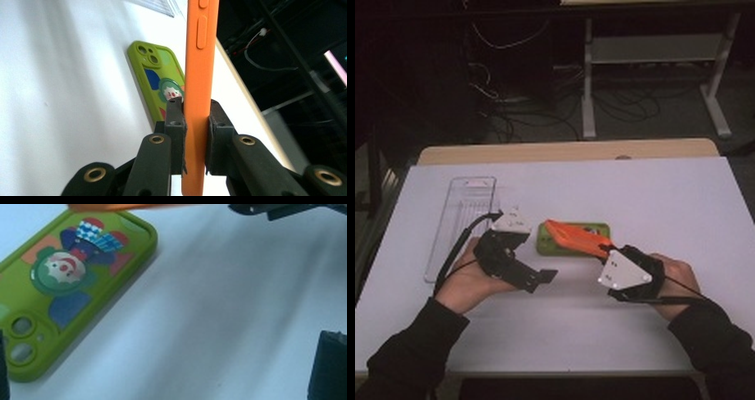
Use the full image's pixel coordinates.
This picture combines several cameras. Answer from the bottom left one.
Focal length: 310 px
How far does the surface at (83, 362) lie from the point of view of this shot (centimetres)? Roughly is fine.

19 centimetres

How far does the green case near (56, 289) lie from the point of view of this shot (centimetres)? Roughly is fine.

20 centimetres

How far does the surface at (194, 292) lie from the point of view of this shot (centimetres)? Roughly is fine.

23 centimetres

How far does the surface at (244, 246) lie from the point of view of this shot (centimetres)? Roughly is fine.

27 centimetres

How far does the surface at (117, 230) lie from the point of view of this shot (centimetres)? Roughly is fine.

24 centimetres

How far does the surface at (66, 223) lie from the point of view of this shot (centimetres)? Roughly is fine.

23 centimetres

